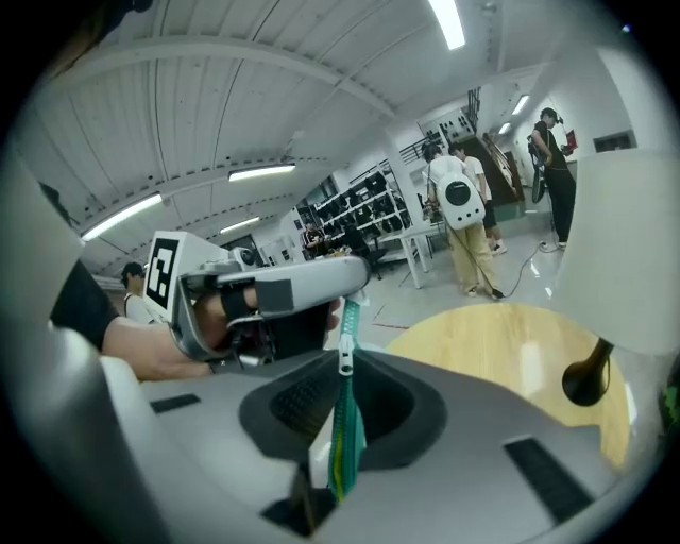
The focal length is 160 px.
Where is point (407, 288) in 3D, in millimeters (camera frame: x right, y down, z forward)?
(900, 270, 2223)

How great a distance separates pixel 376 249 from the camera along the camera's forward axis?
3293 mm

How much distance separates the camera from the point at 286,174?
3.422m

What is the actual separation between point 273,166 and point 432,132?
8.969 metres

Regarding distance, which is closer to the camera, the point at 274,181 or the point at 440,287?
the point at 440,287

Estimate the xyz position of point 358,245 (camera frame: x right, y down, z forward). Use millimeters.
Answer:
(269, -479, 3184)

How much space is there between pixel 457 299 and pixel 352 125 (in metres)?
3.419

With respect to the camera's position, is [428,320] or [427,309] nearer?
[428,320]

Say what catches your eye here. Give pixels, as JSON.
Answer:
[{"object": "green pouch", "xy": [345, 430]}]

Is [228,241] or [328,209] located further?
[228,241]

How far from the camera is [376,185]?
265.6cm

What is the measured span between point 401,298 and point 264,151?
324.6cm

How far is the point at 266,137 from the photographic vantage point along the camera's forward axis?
1918 mm

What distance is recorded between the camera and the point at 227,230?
13.960ft

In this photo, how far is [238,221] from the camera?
435.1 centimetres

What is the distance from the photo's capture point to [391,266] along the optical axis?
3350 mm

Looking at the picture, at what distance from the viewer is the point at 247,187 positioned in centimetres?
306.7

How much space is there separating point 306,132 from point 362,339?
10.821 ft
